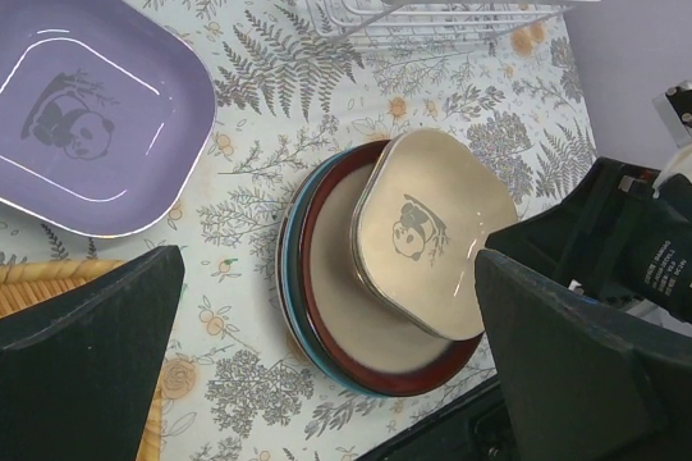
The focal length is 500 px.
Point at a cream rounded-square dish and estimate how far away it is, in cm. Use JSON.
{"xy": [431, 206], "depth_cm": 42.0}
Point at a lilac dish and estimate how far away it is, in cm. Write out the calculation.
Pixel: (76, 110)
Edge pixels: (17, 206), (120, 0)
Apparent span = sqrt((120 - 17)**2 + (206 - 0)**2) = 230 px
Real span ~ 14.3 cm
Distance = focal length * real span / apparent span = 500 * 14.3 / 230 = 31.1 cm
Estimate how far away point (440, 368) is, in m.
0.412
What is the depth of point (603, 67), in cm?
68.2
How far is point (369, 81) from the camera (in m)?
0.466
